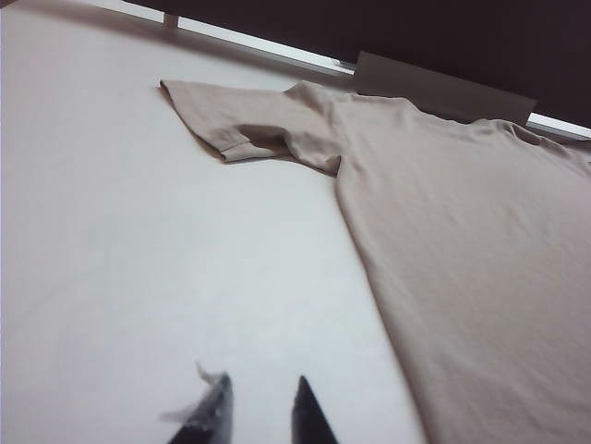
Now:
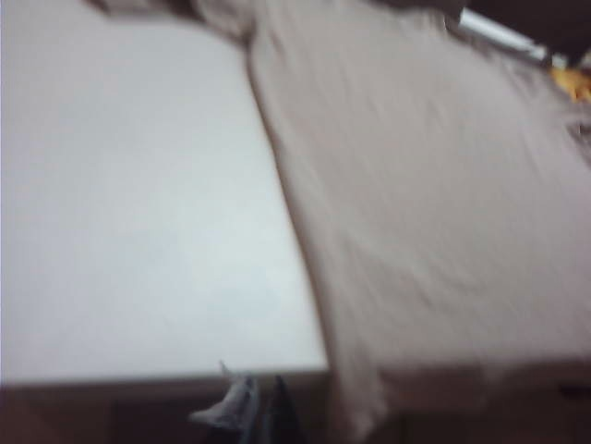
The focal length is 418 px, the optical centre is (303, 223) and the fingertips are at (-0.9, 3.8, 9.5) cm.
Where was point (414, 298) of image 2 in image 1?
[520, 418]
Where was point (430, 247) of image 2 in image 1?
[530, 362]
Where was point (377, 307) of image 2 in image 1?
[483, 429]
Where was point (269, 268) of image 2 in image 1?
[372, 386]
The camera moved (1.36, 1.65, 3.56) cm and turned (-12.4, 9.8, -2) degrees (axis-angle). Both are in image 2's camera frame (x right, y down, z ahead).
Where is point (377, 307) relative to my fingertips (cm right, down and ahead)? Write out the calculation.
Match in image 1: (483, 429)
Lens distortion: small, but the parallax is too slight for a reliable depth
Estimated depth ≈ 24.6 cm
Right of the camera = (x - centre x) × depth / focal length = (377 - 303) × 24.6 / 418 = 4.4 cm
Down from the camera = (y - centre y) × depth / focal length = (307 - 223) × 24.6 / 418 = 4.9 cm
Offset = (right, down, depth) - fingertips = (4.4, 4.9, 24.6) - (-0.9, 3.8, 9.5) = (5.3, 1.1, 15.1) cm
If I closed now, would that point be between the fingertips? no
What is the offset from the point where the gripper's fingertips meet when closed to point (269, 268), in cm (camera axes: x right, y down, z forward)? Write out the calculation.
Match in image 1: (372, 386)
Lens distortion: small
Without the rotation = (372, 386) rotated by (12.4, -9.8, 2) degrees = (294, 288)
Parallax in x = 294 - 269 = 25 px
Pixels from centre = 294 - 303 = -9 px
Depth = (focal length × move right - pixels from centre × move ahead) / parallax = (418 × 1.36 - (-9) × 3.56) / 25 = (568.48 - (-32.04)) / 25 = 600.52 / 25 = 24.0 cm
Right of the camera = (x - centre x) × depth / focal length = (269 - 303) × 24.0 / 418 = -2.0 cm
Down from the camera = (y - centre y) × depth / focal length = (268 - 223) × 24.0 / 418 = 2.6 cm
Offset = (right, down, depth) - fingertips = (-2.0, 2.6, 24.0) - (-0.9, 3.8, 9.5) = (-1.1, -1.2, 14.5) cm
If I closed now, would that point be between the fingertips? no
